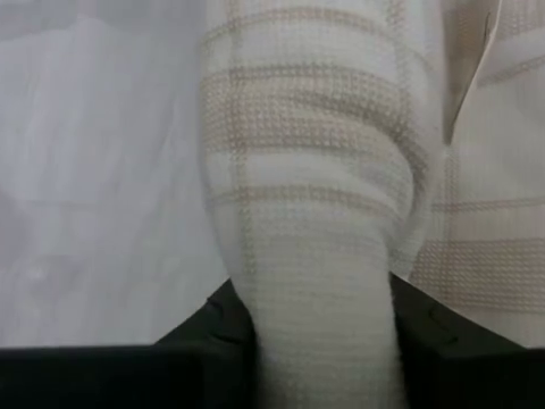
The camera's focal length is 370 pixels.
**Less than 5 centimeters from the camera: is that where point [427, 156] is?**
no

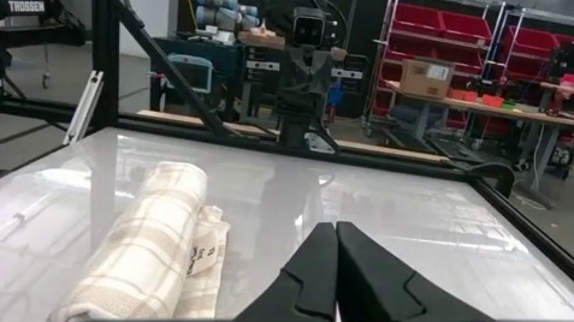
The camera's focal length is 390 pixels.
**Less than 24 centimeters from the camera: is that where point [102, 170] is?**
no

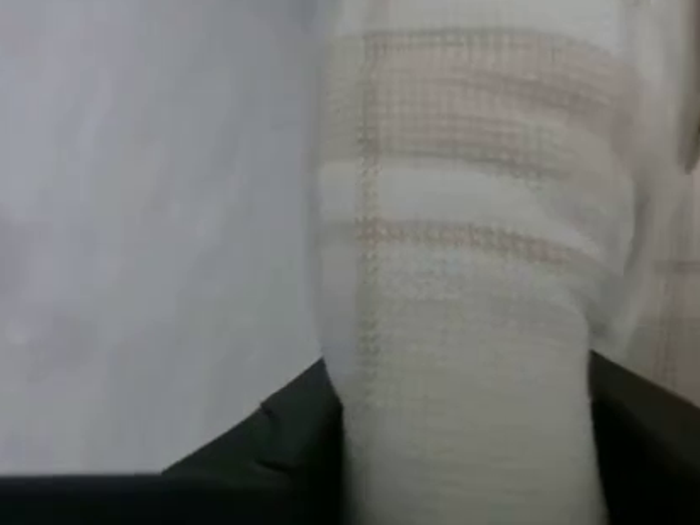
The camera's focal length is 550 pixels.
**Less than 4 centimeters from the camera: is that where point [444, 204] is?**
no

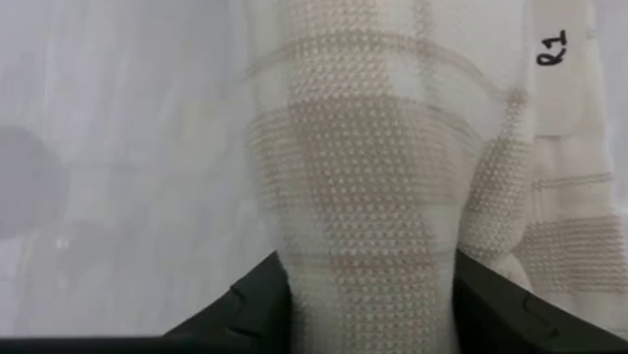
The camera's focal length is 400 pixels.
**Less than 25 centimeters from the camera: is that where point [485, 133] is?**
yes

